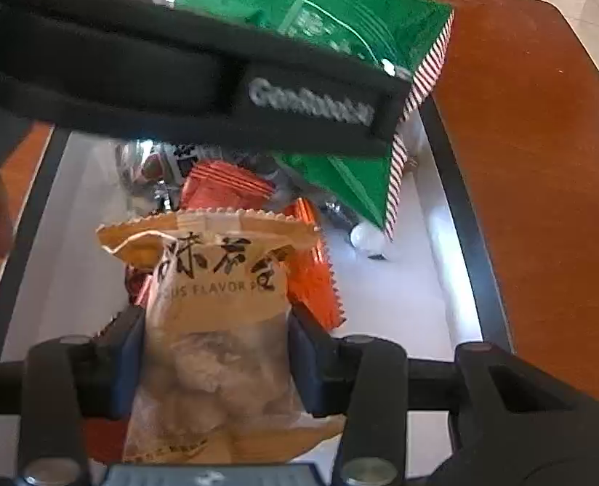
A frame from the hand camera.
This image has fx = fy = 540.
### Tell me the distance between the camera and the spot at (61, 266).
22.1 cm

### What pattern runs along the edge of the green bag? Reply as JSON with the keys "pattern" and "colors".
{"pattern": "stripes", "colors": ["red", "white"]}

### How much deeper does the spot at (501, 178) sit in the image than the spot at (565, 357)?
6.7 cm

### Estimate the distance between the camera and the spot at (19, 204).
23.8 cm

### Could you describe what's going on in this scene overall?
A black gripper is holding a tan, partly clear snack packet over a white tray with dark edges. Other wrapped items, including red and orange packets and a big green bag, are in or over the tray, which rests on a reddish-brown wooden surface.

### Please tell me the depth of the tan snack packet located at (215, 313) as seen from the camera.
11.0 cm

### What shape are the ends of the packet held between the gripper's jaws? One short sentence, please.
Its top end is a wide, flattened flap with a finely zigzagged edge, flaring out past the body of the packet.

